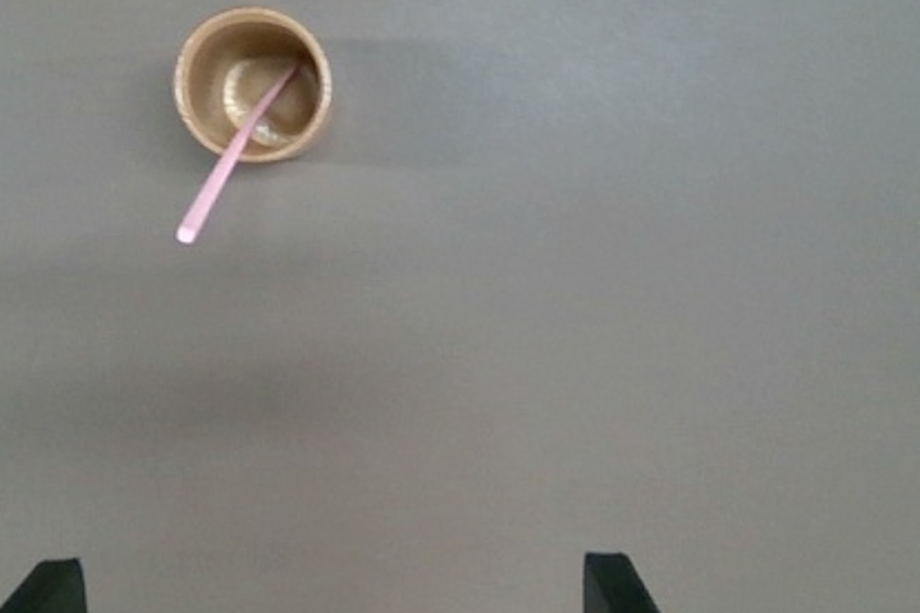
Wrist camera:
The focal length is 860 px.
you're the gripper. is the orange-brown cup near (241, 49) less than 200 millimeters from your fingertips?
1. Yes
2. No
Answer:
2
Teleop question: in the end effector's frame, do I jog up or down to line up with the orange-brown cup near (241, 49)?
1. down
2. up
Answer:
2
